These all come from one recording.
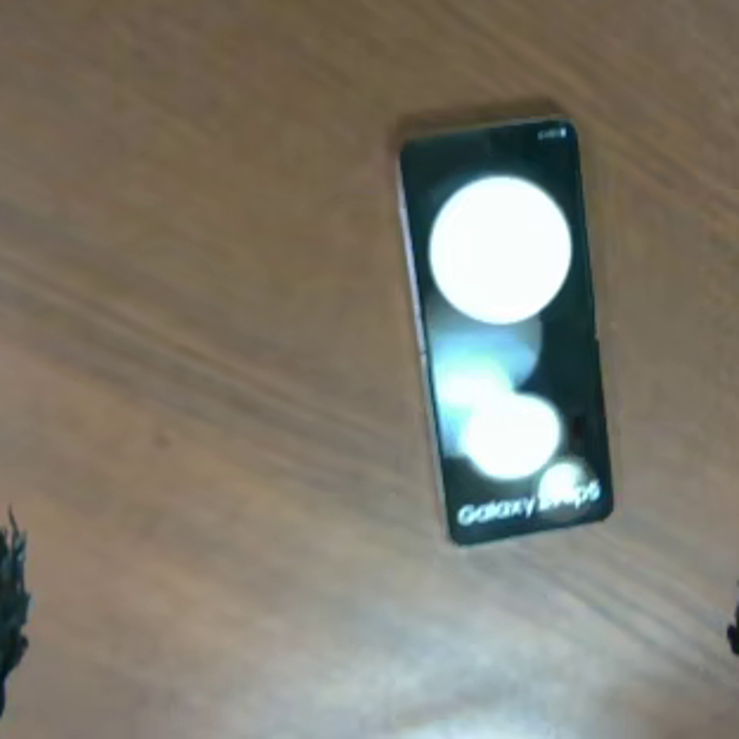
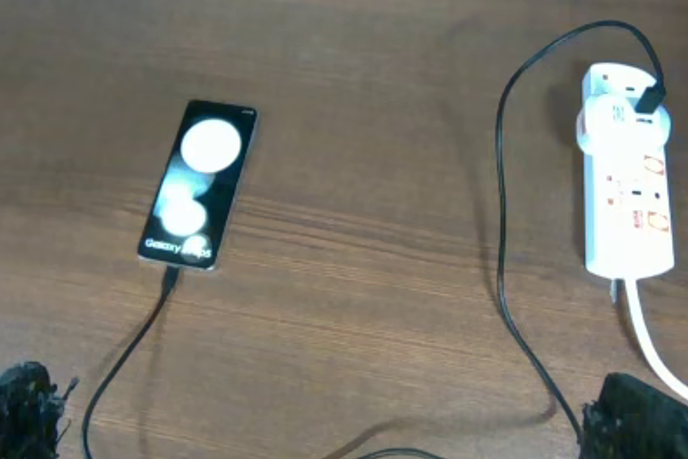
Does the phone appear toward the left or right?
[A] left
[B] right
A
